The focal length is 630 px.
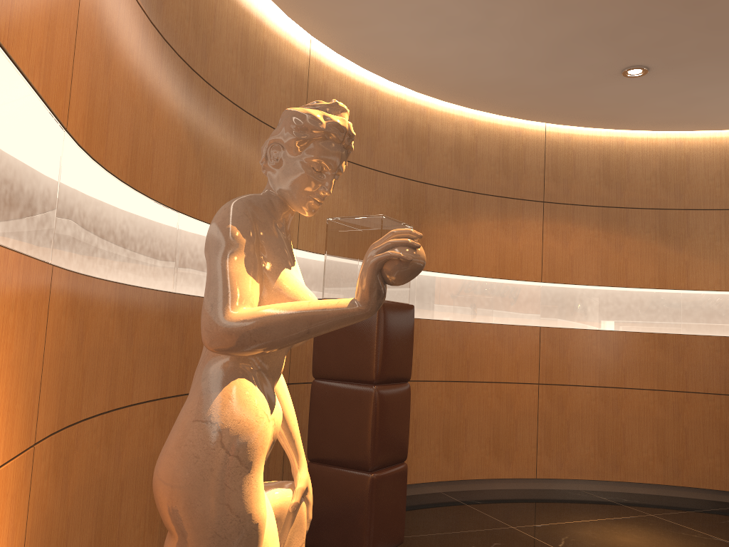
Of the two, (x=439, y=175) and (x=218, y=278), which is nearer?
(x=218, y=278)

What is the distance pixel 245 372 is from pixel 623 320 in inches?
207

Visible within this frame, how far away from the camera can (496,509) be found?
16.0 feet

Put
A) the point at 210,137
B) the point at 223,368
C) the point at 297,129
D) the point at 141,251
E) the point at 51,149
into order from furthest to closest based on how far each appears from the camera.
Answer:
the point at 210,137 > the point at 141,251 > the point at 51,149 > the point at 297,129 > the point at 223,368

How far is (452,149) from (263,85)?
2084 millimetres

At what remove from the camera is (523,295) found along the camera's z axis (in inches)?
225

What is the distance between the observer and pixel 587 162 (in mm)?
5930

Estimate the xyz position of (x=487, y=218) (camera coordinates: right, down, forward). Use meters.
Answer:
(1.10, -0.49, 5.65)

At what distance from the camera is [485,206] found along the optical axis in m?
5.66

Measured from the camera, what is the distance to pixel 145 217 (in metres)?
2.81

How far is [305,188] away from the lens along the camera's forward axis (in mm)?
1433

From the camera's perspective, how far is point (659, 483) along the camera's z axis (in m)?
5.63

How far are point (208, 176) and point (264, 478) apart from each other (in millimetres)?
1949

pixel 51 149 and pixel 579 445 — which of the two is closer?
pixel 51 149

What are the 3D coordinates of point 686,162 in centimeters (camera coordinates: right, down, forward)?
(300, -104, 587)

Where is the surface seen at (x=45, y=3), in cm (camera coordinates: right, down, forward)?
(-80, -67, 158)

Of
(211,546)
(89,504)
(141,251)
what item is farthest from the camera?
(141,251)

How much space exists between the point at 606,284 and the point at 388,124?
2.53 meters

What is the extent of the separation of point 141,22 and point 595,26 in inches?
110

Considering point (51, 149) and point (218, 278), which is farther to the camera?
point (51, 149)

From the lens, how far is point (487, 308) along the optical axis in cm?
560

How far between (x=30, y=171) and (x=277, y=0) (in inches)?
108

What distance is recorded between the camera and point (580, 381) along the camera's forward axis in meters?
5.74
